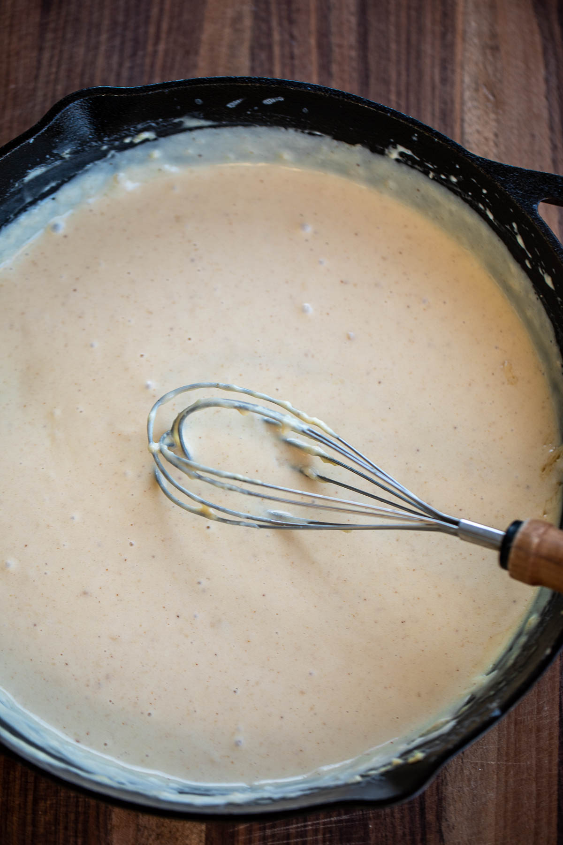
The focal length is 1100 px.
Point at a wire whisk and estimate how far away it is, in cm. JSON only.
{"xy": [301, 501], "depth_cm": 44.3}
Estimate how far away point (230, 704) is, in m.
0.425
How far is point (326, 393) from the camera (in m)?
0.454
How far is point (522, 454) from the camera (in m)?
0.454
